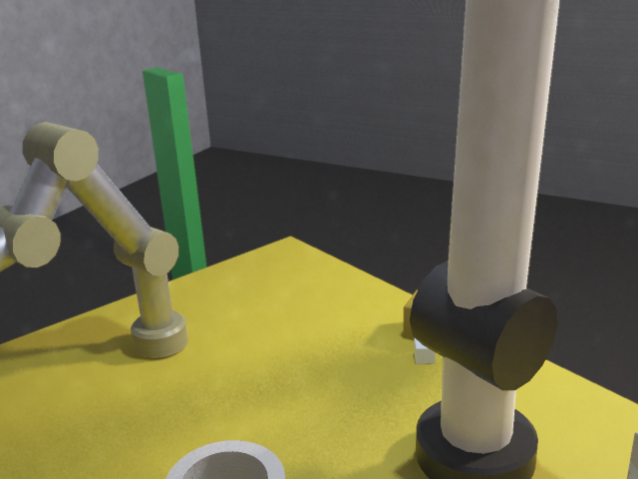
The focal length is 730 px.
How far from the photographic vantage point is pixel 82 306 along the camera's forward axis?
2539 millimetres

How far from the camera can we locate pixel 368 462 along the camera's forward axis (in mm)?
714

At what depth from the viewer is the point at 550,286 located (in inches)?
99.20

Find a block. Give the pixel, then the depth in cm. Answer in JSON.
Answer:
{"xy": [424, 354], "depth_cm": 85.5}

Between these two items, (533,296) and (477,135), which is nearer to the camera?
(477,135)

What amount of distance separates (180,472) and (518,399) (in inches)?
14.67

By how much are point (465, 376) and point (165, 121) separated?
71.55 inches

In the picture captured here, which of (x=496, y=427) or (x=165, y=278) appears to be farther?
(x=165, y=278)

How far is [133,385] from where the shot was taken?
847 mm

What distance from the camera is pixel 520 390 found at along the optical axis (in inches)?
31.77

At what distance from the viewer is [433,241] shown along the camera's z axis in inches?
113.82

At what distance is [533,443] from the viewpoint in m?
0.678

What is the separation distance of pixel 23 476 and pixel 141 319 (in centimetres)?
23.7

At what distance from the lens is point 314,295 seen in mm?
1023

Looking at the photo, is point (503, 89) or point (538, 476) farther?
point (538, 476)

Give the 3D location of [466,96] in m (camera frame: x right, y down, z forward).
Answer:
(0.113, -0.110, 0.559)

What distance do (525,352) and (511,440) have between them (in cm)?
11.2

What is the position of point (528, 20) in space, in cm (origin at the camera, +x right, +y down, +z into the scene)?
(14.9, -15.5, 51.6)
